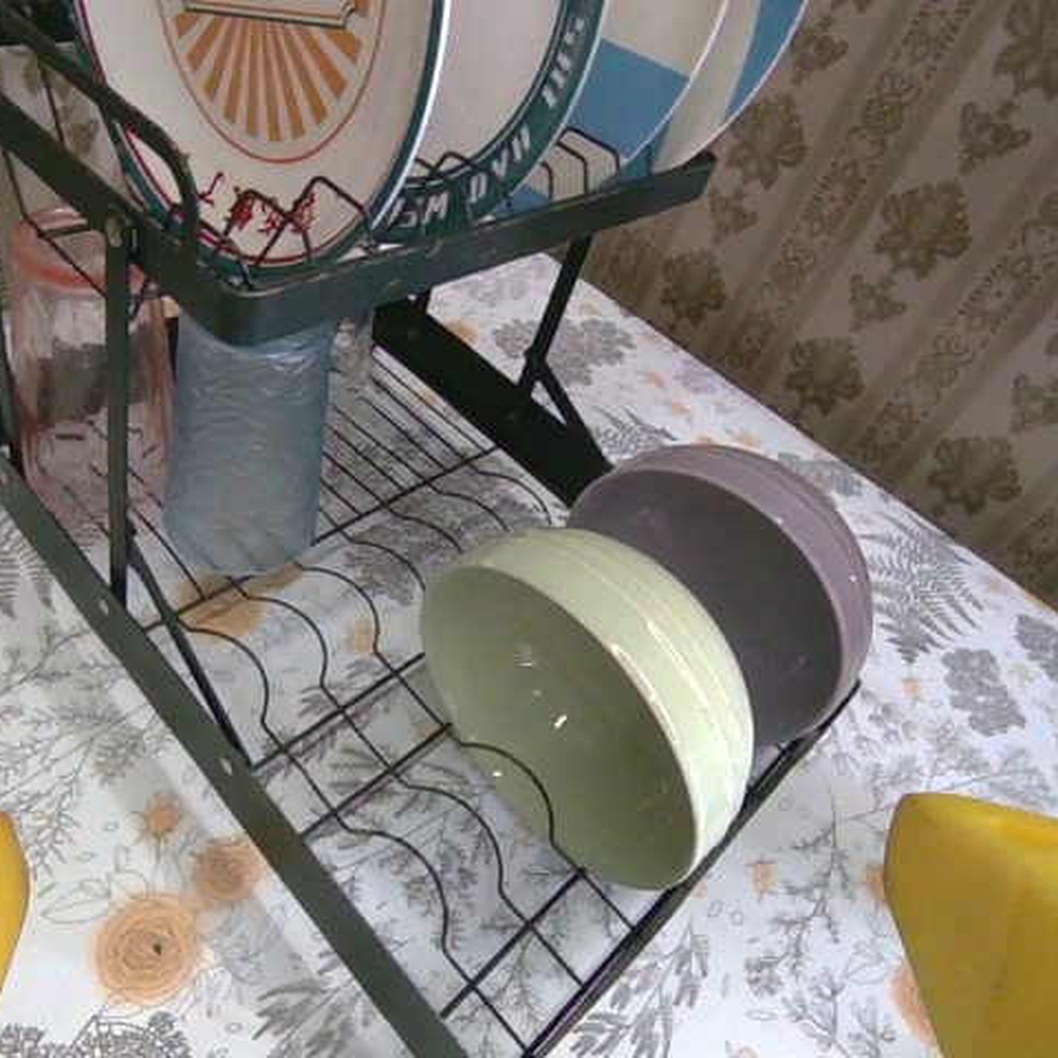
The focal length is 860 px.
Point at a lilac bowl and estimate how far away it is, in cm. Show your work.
Position in the image: (757, 574)
Endpoints: (648, 453), (852, 693)
Apparent size = sqrt((852 - 648)**2 + (693 - 453)**2) = 315 px
Actual size ~ 13.6 cm
Depth = focal length * actual size / apparent size = 860 * 13.6 / 315 = 37.1 cm
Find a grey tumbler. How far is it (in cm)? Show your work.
Position in the image: (252, 452)
Endpoints: (171, 440), (322, 452)
Apparent size = sqrt((322 - 171)**2 + (452 - 440)**2) = 151 px
Actual size ~ 7.1 cm
Depth = focal length * actual size / apparent size = 860 * 7.1 / 151 = 40.4 cm
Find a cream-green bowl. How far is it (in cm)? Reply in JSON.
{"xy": [602, 706], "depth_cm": 38.5}
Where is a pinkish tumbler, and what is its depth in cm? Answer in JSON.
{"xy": [62, 355], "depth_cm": 37.8}
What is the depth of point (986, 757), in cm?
51.1
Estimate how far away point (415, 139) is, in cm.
23.9
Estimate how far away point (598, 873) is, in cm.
36.8
